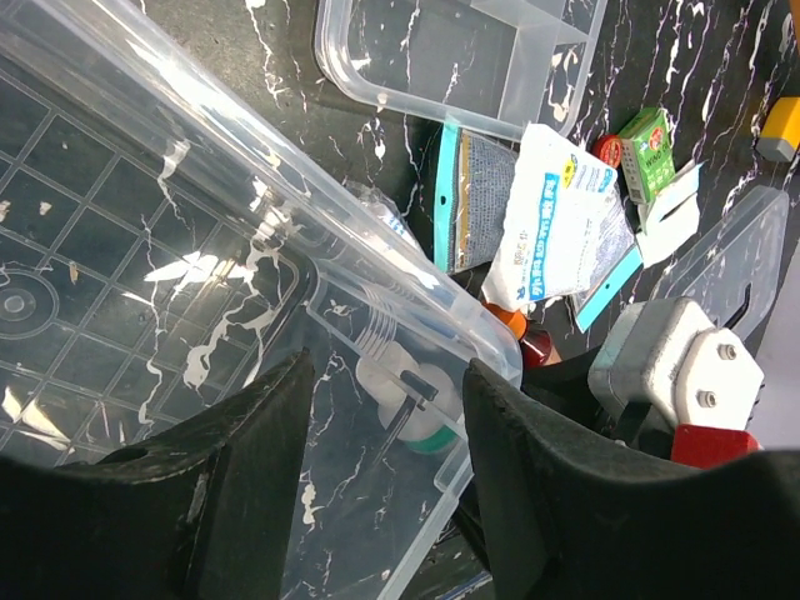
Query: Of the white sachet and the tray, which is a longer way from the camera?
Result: It would be the white sachet.
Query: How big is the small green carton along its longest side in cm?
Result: Roughly 6.4 cm at its longest.
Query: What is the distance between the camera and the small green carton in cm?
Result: About 32.8 cm from the camera.
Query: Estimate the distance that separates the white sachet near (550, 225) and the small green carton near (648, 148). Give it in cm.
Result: Somewhere around 12.0 cm.
